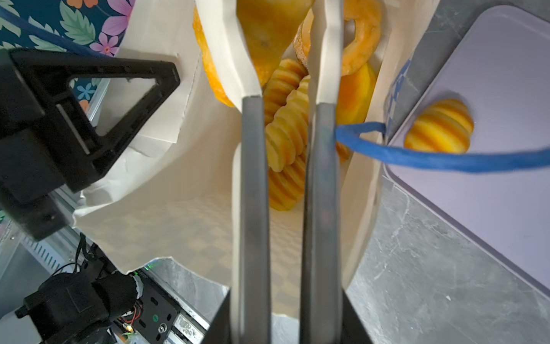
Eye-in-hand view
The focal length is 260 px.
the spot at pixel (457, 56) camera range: 34.0 cm.
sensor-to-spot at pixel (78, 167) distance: 13.5 cm.
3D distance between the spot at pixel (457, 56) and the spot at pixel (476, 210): 19.8 cm.
